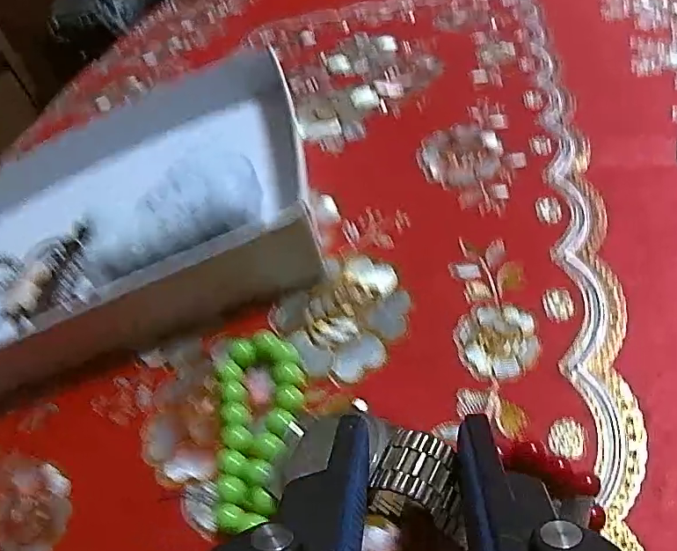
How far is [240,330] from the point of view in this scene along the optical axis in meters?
0.214

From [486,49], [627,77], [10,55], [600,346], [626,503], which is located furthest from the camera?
[10,55]

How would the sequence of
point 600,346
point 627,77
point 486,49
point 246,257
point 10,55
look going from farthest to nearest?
1. point 10,55
2. point 486,49
3. point 627,77
4. point 246,257
5. point 600,346

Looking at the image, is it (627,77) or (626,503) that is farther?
(627,77)

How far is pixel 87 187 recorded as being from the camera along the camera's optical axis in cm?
36.1

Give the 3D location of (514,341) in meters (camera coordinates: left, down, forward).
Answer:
(-0.059, 0.022, 0.174)

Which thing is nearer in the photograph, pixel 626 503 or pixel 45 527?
pixel 626 503

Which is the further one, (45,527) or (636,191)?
(636,191)

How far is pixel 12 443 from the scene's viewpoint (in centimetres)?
20.8

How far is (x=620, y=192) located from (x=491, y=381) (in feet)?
0.361

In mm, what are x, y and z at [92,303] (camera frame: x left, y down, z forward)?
(100, 10, 205)

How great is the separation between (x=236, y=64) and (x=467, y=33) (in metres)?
0.172

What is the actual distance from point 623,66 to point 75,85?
0.630 meters

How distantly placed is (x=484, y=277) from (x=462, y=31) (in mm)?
264

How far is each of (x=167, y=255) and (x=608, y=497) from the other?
0.602 ft

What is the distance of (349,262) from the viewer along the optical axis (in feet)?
0.736

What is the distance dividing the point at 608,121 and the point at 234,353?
0.214m

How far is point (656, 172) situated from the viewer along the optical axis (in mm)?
212

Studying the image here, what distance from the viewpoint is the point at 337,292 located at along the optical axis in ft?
0.702

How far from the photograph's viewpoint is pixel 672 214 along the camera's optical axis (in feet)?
0.631

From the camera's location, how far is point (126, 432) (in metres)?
0.194

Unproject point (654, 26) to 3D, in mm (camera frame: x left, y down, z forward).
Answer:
(-228, -189, 322)

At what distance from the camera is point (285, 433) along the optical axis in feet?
0.546
